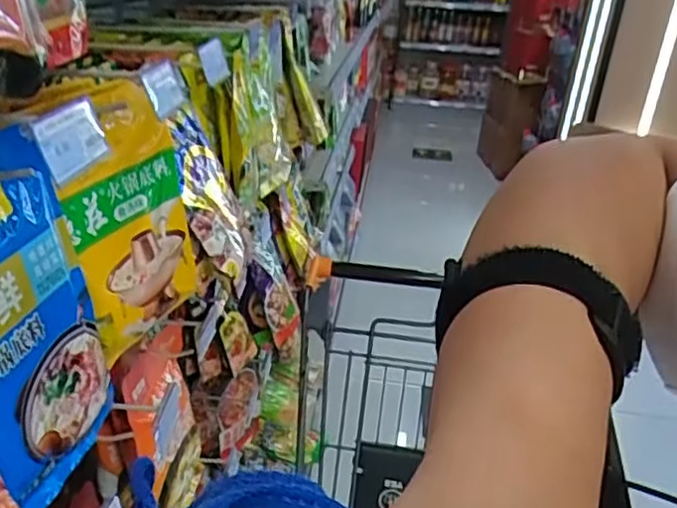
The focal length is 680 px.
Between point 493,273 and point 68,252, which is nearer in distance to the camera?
point 493,273

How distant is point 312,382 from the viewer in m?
2.042

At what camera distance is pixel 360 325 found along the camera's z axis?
1.170 meters

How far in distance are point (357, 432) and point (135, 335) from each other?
0.476 metres

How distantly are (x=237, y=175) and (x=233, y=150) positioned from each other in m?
0.044

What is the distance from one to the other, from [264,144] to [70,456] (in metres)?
0.904

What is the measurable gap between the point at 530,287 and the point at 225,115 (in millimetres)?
965

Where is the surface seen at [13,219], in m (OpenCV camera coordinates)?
(-0.243, -0.026, 0.490)

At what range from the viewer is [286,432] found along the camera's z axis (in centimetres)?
184.4

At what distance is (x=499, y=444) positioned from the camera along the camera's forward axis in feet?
0.580

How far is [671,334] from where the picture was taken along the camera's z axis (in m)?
0.296

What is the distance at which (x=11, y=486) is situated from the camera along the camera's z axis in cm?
46.8

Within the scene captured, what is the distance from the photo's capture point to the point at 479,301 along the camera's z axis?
0.242m

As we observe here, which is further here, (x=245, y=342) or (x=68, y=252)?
(x=245, y=342)

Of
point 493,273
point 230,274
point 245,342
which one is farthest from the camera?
point 245,342

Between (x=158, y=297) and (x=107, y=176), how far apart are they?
13.8 centimetres

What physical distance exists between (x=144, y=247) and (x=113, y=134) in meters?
0.116

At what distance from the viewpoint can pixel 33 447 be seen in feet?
1.591

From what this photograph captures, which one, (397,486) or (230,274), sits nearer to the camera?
(230,274)

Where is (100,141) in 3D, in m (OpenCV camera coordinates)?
(-0.165, -0.078, 0.464)

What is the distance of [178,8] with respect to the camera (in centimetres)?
147.4

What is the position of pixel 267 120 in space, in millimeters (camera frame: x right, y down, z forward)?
(-147, -272, 1401)

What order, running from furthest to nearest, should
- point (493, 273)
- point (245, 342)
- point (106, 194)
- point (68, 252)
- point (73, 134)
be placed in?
point (245, 342), point (106, 194), point (68, 252), point (73, 134), point (493, 273)
